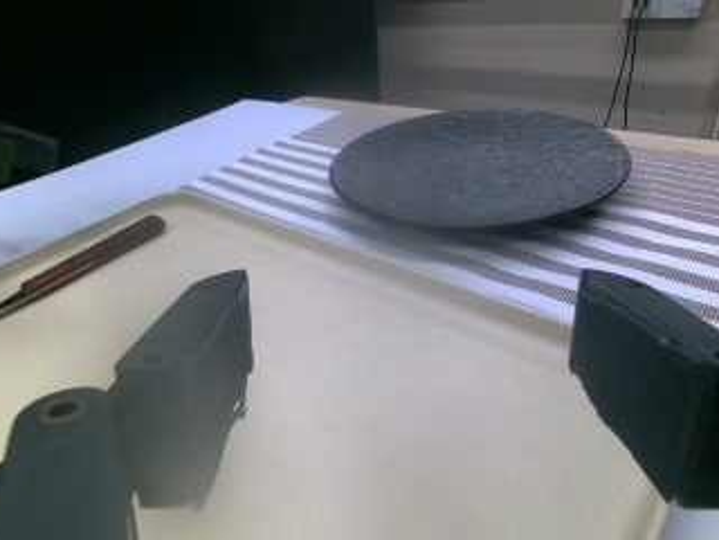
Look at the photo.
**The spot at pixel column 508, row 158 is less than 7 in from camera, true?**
no

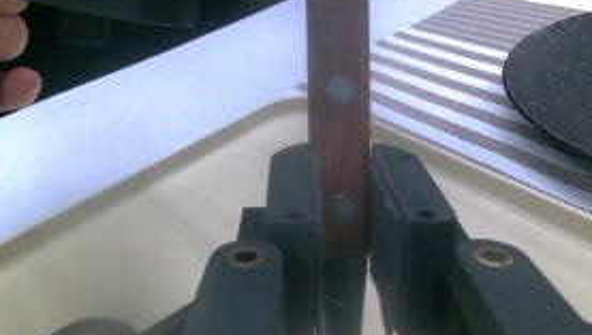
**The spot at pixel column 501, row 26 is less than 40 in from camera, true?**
yes

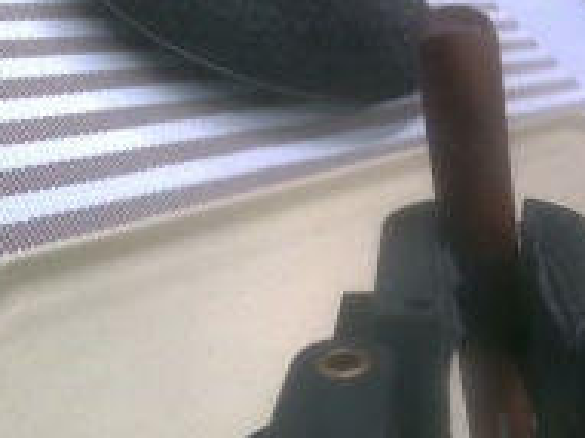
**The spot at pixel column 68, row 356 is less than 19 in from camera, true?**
yes

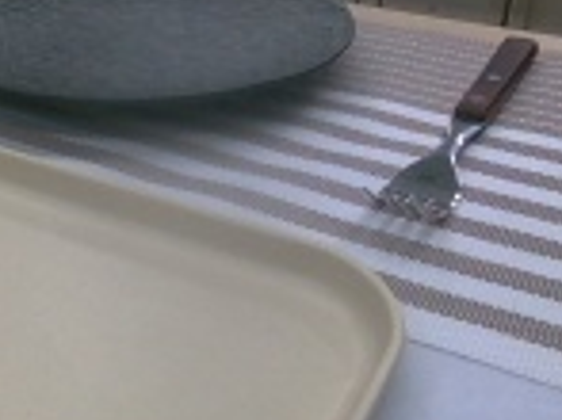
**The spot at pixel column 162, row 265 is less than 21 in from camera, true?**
yes

